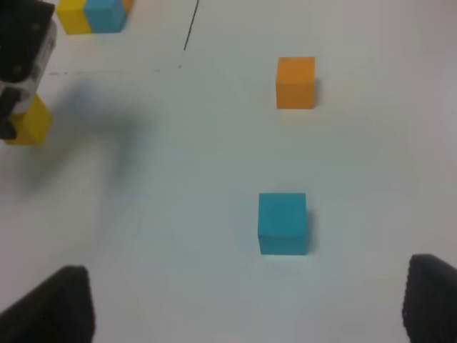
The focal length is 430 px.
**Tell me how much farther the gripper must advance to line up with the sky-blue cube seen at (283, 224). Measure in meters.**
0.212 m

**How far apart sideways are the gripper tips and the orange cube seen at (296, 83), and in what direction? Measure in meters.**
Right by 0.078 m

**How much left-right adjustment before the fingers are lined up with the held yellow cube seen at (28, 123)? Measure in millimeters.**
Left by 177 mm

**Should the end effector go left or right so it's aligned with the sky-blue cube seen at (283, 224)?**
Right

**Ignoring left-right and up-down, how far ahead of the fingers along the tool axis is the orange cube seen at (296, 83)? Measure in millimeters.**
356 mm

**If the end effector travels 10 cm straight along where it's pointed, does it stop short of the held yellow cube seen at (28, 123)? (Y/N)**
Y

